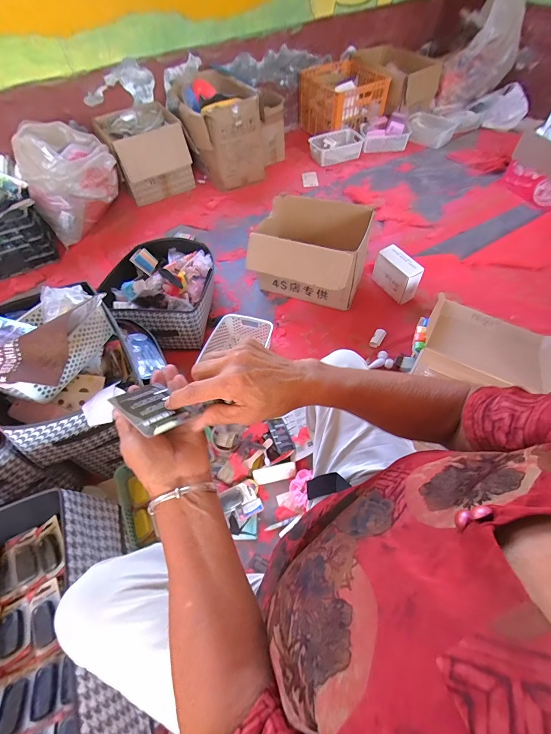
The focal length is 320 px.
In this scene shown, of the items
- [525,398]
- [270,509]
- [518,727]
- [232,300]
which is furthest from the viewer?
[232,300]

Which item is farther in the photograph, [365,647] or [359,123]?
[359,123]

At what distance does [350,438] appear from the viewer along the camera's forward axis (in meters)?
0.505

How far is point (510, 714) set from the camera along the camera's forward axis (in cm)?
10.8

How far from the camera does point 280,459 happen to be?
90.4 cm

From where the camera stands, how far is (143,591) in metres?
0.397

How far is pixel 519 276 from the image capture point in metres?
1.278

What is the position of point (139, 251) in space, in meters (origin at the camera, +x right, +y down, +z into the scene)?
(-0.508, -0.432, 1.182)

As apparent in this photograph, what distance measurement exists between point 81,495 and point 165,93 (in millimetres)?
2015

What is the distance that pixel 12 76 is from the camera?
1.428 meters

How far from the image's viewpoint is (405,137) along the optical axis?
6.241ft

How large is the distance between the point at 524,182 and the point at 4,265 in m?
2.520

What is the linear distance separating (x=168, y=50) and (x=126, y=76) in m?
0.263

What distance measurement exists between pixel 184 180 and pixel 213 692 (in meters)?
2.006

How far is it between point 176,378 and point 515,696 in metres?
0.331

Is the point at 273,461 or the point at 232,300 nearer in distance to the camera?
the point at 273,461

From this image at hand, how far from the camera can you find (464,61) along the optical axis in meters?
1.956

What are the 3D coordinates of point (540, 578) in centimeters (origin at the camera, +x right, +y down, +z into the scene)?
(11.9, 9.5, 14.1)

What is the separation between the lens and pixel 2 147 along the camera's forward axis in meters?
1.561

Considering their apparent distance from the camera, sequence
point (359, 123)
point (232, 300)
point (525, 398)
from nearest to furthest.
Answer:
point (525, 398)
point (232, 300)
point (359, 123)

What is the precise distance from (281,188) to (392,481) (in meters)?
1.825

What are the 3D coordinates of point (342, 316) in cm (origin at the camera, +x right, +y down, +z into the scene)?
(26.4, -19.7, 123.9)

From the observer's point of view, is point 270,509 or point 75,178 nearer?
point 270,509
